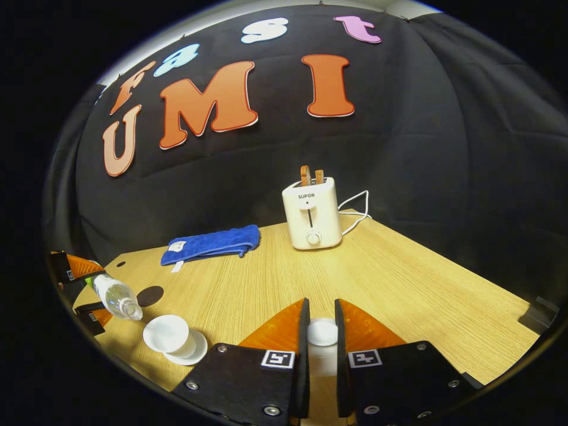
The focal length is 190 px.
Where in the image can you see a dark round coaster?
(151,294)

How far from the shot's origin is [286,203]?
44.1cm

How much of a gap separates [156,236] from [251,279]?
561 mm

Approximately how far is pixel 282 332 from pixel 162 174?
711 millimetres

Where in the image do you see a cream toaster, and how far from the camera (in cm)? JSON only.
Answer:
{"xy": [310, 213], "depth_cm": 41.7}

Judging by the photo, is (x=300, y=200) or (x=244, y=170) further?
(x=244, y=170)

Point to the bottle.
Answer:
(116, 297)

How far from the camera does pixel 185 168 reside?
585mm

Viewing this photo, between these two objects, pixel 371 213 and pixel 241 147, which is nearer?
pixel 241 147

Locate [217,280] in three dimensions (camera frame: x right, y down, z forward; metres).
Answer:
(-0.155, 0.166, 0.381)

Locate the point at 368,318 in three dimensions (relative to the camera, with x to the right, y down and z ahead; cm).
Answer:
(5.3, 8.1, 9.9)

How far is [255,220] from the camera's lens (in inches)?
26.98

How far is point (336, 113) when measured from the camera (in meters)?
0.558

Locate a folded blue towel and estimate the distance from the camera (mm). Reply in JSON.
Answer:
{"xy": [211, 244], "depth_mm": 544}

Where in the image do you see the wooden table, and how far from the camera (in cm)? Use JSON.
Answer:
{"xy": [412, 284], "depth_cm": 22.6}

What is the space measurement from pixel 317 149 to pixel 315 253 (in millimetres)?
401

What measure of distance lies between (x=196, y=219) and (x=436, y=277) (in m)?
0.732

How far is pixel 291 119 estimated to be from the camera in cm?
56.0

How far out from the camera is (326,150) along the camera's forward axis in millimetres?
612

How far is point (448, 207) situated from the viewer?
503 mm

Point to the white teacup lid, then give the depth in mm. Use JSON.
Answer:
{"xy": [322, 332], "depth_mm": 99}

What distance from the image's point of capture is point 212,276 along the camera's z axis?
0.403m

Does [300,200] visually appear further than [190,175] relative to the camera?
No
